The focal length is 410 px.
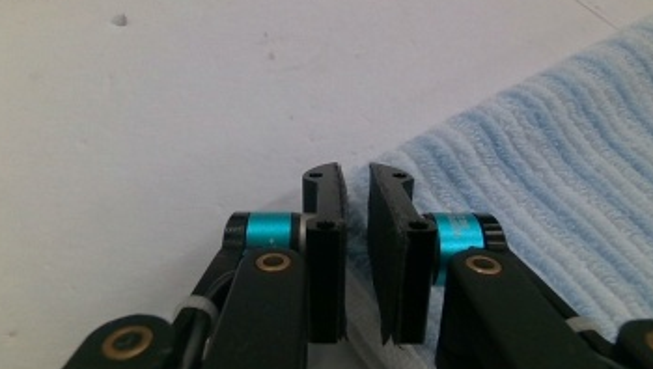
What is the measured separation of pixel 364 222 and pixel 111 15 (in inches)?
5.05

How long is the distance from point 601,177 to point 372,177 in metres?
0.08

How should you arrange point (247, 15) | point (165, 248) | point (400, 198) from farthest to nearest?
1. point (247, 15)
2. point (165, 248)
3. point (400, 198)

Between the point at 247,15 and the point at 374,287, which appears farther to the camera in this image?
the point at 247,15

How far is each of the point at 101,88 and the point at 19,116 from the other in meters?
0.03

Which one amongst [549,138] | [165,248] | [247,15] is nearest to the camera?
[165,248]

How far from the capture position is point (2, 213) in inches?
4.15

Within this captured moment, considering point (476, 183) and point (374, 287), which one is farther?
point (476, 183)

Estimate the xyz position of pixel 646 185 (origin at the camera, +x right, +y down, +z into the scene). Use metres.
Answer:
(0.097, 0.000, 0.125)

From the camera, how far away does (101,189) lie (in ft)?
0.37

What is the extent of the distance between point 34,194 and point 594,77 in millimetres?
189

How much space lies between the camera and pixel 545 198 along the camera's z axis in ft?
0.37

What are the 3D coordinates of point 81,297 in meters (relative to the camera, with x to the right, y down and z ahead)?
(-0.060, 0.028, 0.097)

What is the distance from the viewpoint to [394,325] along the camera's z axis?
80mm

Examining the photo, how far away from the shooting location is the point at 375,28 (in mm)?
165

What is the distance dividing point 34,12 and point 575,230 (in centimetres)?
19.5

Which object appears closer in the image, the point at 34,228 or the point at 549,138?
the point at 34,228

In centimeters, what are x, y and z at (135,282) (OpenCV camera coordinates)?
(-4.8, 2.5, 10.1)

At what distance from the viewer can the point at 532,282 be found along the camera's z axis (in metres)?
0.07

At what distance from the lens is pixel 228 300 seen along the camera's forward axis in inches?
2.37

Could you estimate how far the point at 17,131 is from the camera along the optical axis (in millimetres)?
119

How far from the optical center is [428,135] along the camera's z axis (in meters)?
0.12

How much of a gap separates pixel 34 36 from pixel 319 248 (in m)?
0.14
